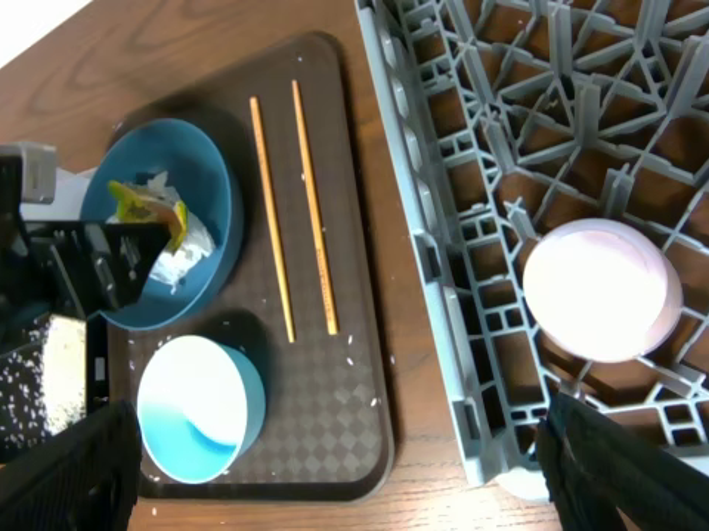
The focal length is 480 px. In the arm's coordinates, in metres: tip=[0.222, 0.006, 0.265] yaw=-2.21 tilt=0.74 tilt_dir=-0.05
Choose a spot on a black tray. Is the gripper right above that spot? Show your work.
Black tray: at (318, 457)
Spot straight below the gripper: (508, 372)
Offset right in the image ~ -0.152 m
Offset up in the image ~ -0.074 m
Image right, in the arm's axes = (cos(yaw), sin(yaw)) = (cos(-2.21), sin(-2.21)) = (-0.597, -0.803)
Image up, in the arm's axes = (-sin(yaw), cos(yaw)) = (0.803, -0.597)
Move = offset right * image right + offset up * image up = -0.152 * (-0.597, -0.803) + (-0.074) * (0.803, -0.597) = (0.031, 0.166) m
Target = tip + move = (0.222, 0.006) + (0.031, 0.166) = (0.253, 0.172) m
Length of the move = sqrt(0.031**2 + 0.166**2) = 0.169 m
Lined up (within 0.02 m)? 0.169 >= 0.02, so no
